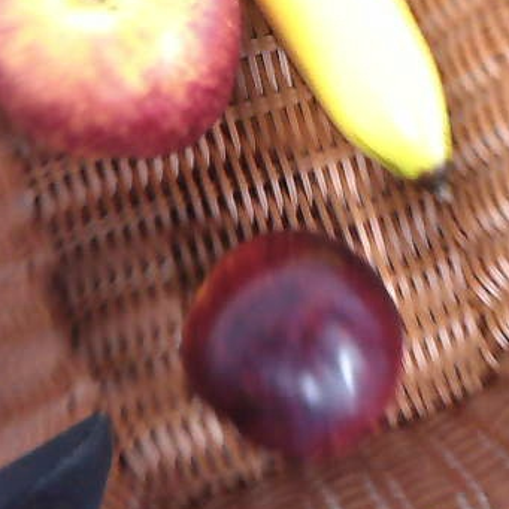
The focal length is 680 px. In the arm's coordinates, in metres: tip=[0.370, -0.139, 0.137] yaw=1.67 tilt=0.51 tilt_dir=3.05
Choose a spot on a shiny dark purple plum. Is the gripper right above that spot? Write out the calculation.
Shiny dark purple plum: at (290, 348)
Spot straight below the gripper: (319, 412)
Error right in the image ≈ -0.007 m
Error up in the image ≈ 0.016 m
Image right, in the arm's axes = (cos(yaw), sin(yaw)) = (cos(1.67), sin(1.67)) = (-0.099, 0.995)
Image up, in the arm's axes = (-sin(yaw), cos(yaw)) = (-0.995, -0.099)
Move = error right × image right + error up × image up = -0.007 × (-0.099, 0.995) + 0.016 × (-0.995, -0.099) = (-0.015, -0.009) m
New position = tip + move = (0.370, -0.139) + (-0.015, -0.009) = (0.355, -0.148) m
Length of the move = √((-0.015)² + (-0.009)²) = 0.017 m
Lined up (within 0.02 m)? 0.017 < 0.02, so yes
